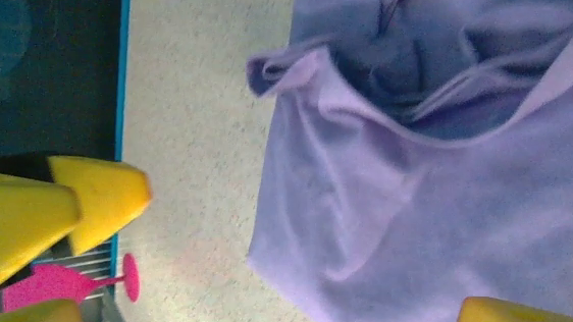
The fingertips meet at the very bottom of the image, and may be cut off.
(1) How far forward is the cloth at (425, 178), measured from the fingertips along where the gripper points, in m? A rough figure will do. Return JSON.
Solution: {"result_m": 0.09}
(2) How far should you strafe to line up with the cloth at (425, 178), in m? A rough figure will do. Return JSON. Use signs: + is right.
Solution: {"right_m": 0.07}
